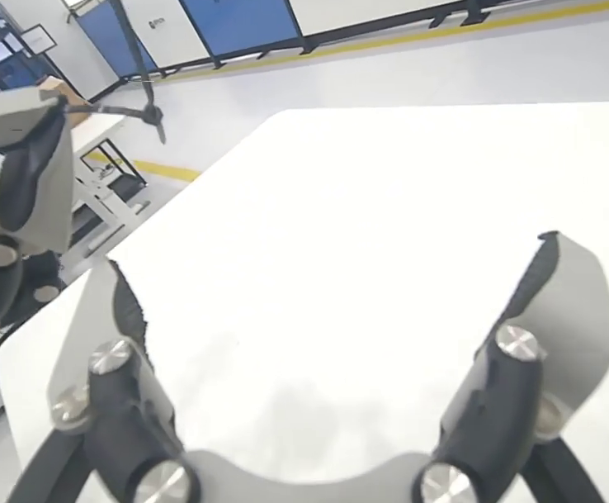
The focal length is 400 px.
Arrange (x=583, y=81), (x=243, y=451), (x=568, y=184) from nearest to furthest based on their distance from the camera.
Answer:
(x=243, y=451) → (x=568, y=184) → (x=583, y=81)

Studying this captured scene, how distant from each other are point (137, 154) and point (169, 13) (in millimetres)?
1618

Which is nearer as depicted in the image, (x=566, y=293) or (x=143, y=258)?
(x=566, y=293)

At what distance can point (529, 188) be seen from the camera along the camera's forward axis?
0.321 meters

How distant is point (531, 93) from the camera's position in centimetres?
145.0

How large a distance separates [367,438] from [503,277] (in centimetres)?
15.3

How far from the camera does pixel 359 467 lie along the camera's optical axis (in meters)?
0.230

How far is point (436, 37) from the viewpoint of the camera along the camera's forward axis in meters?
2.095

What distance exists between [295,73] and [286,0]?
1.857 ft

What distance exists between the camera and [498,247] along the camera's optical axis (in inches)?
11.61

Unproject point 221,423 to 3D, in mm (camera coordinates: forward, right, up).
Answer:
(292, -60, -131)

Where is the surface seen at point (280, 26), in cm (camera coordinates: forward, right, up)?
(289.6, -15.9, 178.4)

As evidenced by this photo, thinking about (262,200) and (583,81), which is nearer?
(262,200)

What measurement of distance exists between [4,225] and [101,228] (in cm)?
262.9

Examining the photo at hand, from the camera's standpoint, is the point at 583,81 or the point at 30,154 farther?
the point at 583,81

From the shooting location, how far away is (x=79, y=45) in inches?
184.49

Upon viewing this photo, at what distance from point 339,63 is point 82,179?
177.3 centimetres

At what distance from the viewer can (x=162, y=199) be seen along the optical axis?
2.248m

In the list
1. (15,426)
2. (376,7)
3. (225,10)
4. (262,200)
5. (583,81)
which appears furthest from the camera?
(225,10)

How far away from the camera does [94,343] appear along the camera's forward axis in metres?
0.091

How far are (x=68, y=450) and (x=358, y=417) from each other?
0.205 meters

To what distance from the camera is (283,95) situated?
2.493 metres

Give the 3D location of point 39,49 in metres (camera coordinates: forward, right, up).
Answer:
(4.497, -3.142, 2.437)
